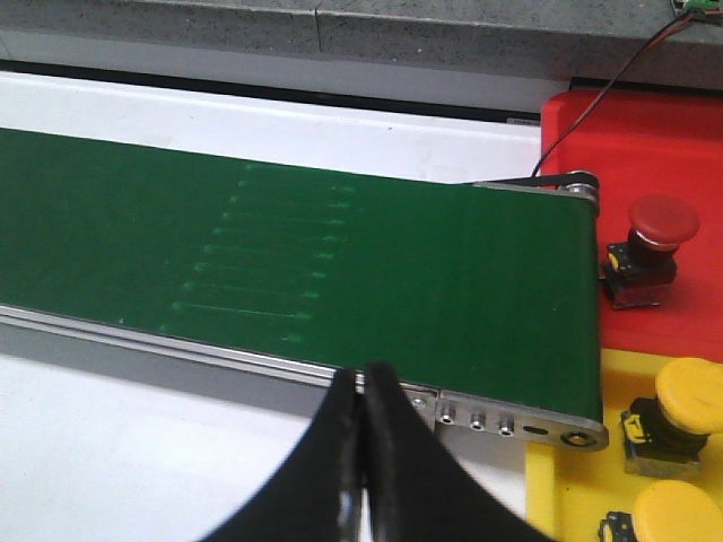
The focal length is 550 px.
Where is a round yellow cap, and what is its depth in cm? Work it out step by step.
Location: (689, 384)
Opposite edges: (689, 358), (689, 431)
Span in pixels = 431 - 358 = 73 px
True span: about 3.5 cm
Depth = focal length * true span / span in pixels = 550 * 3.5 / 73 = 26.4 cm
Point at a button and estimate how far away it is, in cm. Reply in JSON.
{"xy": [667, 220], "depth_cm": 32.7}
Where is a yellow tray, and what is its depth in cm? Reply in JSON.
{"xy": [573, 486], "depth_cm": 30.6}
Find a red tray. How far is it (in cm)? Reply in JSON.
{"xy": [649, 143], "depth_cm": 47.9}
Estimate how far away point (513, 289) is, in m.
0.31
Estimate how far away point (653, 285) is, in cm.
35.5
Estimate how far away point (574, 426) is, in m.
0.26
